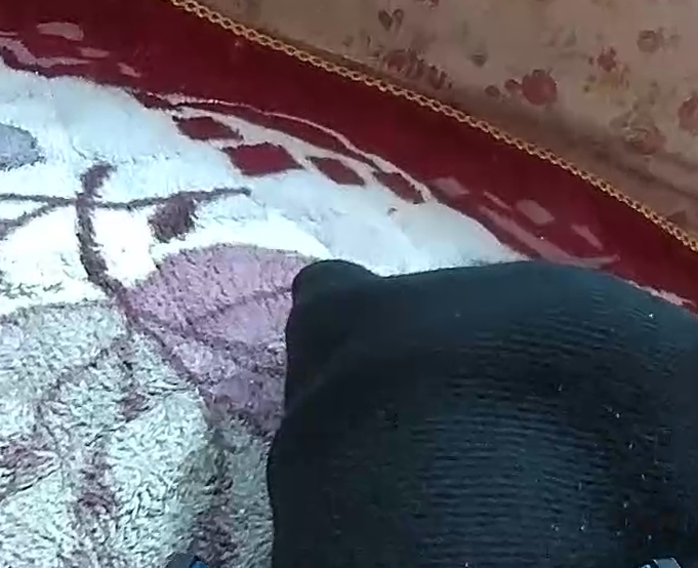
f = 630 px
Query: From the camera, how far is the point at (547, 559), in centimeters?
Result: About 8.5 centimeters.
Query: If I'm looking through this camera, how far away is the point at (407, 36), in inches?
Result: 14.1 inches.
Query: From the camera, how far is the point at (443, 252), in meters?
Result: It's roughly 0.248 meters from the lens.
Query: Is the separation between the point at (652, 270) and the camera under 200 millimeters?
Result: No.
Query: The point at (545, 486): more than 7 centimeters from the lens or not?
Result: Yes.
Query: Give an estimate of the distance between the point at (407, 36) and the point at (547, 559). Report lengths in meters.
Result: Just about 0.332 meters.
